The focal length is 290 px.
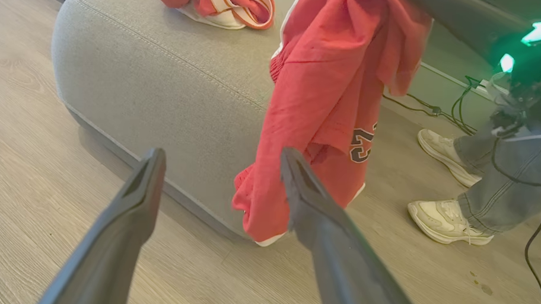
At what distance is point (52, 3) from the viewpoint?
3.229ft

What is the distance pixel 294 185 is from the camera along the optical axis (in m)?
0.095

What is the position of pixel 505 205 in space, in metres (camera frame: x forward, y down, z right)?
(0.787, 0.131, 0.573)

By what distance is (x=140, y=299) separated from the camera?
0.477 meters

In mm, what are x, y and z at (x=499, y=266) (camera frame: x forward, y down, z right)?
(888, 312, 623)

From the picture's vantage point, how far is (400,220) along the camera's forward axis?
0.869 metres

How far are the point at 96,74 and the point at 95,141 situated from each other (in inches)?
9.63

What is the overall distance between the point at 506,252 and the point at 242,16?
3.351 feet

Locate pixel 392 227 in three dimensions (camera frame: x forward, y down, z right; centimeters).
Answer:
(83.5, 19.8, 31.7)

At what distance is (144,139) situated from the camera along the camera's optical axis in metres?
0.487

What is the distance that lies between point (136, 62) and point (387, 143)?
975mm

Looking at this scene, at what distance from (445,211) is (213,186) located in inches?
27.07

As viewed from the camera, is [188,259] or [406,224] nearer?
[188,259]

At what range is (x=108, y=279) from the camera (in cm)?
6.1

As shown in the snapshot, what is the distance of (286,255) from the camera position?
2.121 feet

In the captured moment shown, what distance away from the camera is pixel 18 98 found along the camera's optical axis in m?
0.633

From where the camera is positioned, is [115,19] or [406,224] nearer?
[115,19]

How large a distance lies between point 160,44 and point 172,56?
0.031 m

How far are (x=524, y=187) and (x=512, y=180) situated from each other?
27 mm

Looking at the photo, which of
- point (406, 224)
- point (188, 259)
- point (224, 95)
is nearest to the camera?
point (224, 95)

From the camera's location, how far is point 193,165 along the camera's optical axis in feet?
1.534

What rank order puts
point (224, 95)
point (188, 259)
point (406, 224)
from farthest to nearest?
1. point (406, 224)
2. point (188, 259)
3. point (224, 95)

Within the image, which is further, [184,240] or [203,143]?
[184,240]
